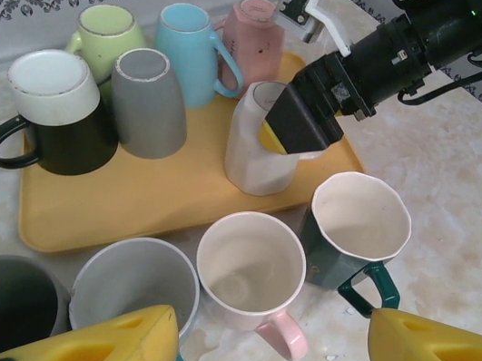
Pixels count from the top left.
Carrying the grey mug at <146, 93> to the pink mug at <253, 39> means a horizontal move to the right in the frame.
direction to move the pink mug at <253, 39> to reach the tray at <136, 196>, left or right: left
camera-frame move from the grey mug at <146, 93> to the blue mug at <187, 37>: 1.2 inches right, 2.9 inches up and 1.7 inches forward
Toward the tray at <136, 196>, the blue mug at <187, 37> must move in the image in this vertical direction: down.
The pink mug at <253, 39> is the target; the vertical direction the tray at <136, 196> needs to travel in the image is up.
